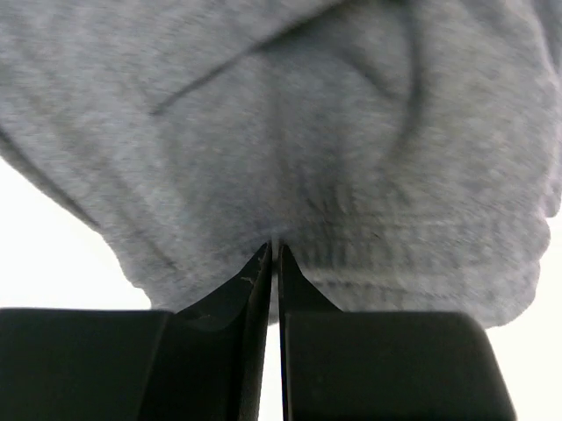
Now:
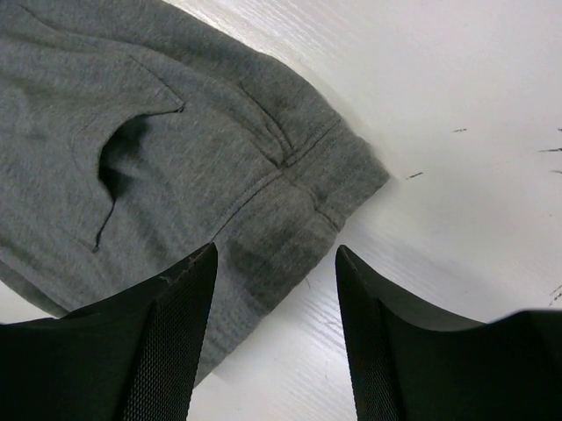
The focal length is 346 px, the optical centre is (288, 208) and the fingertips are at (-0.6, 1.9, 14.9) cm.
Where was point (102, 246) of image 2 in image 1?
[175, 111]
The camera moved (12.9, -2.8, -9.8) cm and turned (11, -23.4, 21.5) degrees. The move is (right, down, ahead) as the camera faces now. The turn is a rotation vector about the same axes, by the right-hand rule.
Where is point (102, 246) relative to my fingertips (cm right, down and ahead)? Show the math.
Match in image 1: (175, 111)
Lens distortion: small
Corrected for the turn = (175, 111) rotated by (-11, 23.4, -21.5) degrees = (305, 201)
Shift in x = 305 - 102 = 203 px
Pixels from centre = 305 - 288 = 17 px
Depth = (focal length × move right - pixels from centre × move ahead) / shift = (346 × 12.9 - 17 × (-9.8)) / 203 = (4463.4 - (-166.6)) / 203 = 4630 / 203 = 22.8 cm
Right of the camera = (x - centre x) × depth / focal length = (102 - 288) × 22.8 / 346 = -12.3 cm
Down from the camera = (y - centre y) × depth / focal length = (246 - 208) × 22.8 / 346 = 2.5 cm
Offset = (right, down, depth) - fingertips = (-12.3, 2.5, 22.8) - (-0.6, 1.9, 14.9) = (-11.7, 0.6, 7.9) cm
Between the fingers? no
